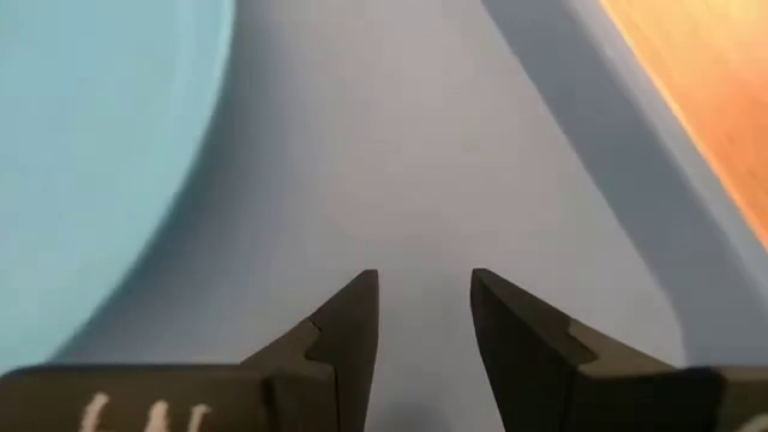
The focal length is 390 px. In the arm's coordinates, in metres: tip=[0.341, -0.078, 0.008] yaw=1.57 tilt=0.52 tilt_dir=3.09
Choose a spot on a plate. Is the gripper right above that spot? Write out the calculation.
Plate: at (113, 65)
Going straight down, the gripper lands at: (418, 283)
Error right in the image ≈ -0.097 m
Error up in the image ≈ 0.068 m
Image right, in the arm's axes = (cos(yaw), sin(yaw)) = (cos(1.57), sin(1.57)) = (0.001, 1.000)
Image up, in the arm's axes = (-sin(yaw), cos(yaw)) = (-1.000, 0.001)
Move = error right × image right + error up × image up = -0.097 × (0.001, 1.000) + 0.068 × (-1.000, 0.001) = (-0.068, -0.097) m
Goal = tip + move = (0.341, -0.078) + (-0.068, -0.097) = (0.273, -0.175) m
Distance to move = √((-0.068)² + (-0.097)²) = 0.118 m
Lined up (within 0.02 m)? 0.118 ≥ 0.02, so no
